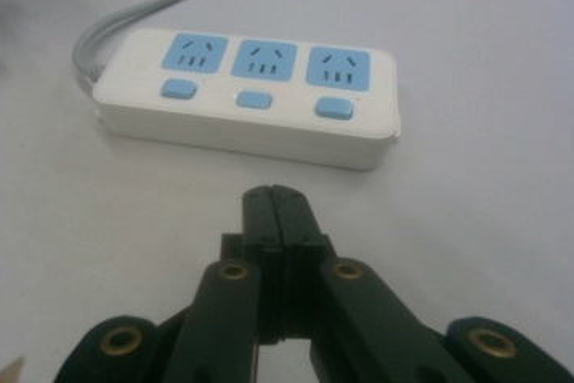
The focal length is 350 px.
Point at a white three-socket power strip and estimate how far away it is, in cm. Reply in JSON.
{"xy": [291, 100], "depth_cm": 18.5}
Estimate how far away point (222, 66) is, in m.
0.201
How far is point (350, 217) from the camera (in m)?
0.180
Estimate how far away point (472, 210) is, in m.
0.179
